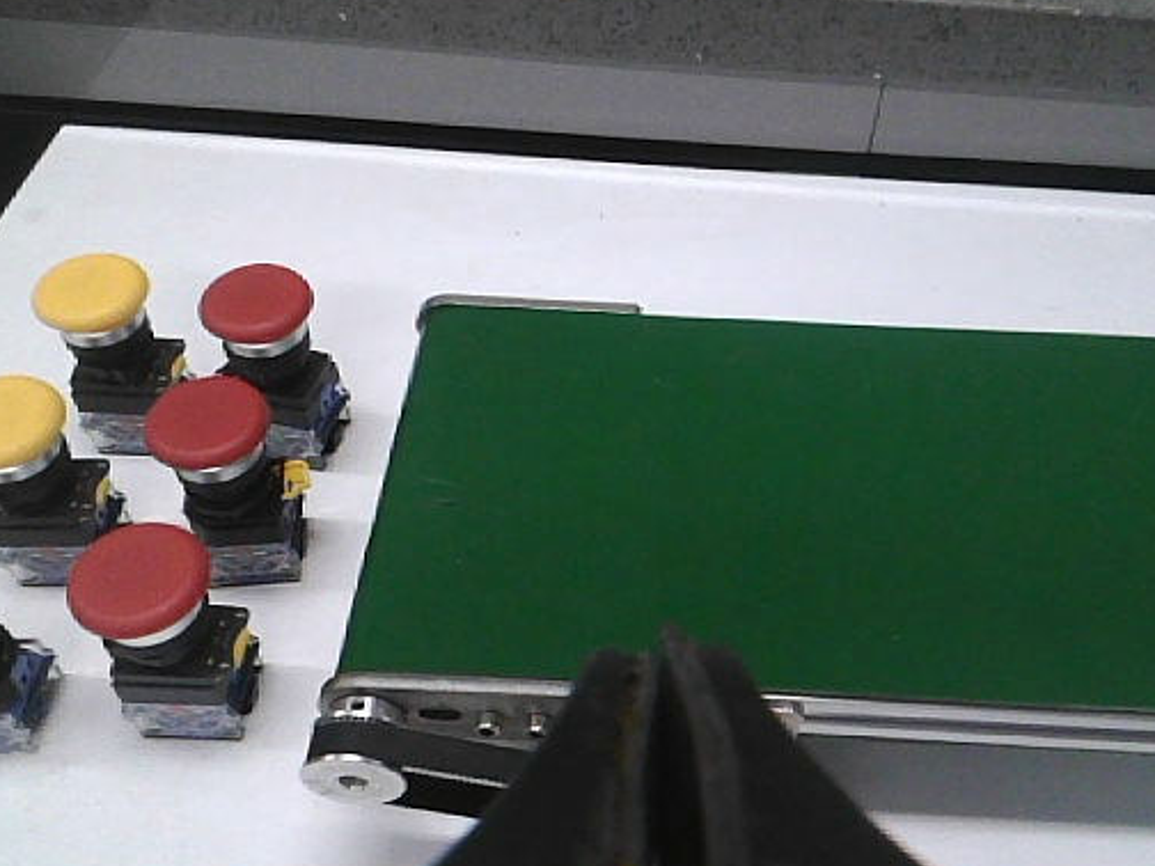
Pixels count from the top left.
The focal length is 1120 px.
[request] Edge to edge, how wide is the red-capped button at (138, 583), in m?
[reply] 0.037 m.
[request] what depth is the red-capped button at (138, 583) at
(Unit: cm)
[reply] 31.6 cm.
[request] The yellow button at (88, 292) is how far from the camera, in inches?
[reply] 15.4 in.
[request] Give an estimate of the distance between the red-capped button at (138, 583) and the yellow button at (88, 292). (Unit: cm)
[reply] 13.0 cm.
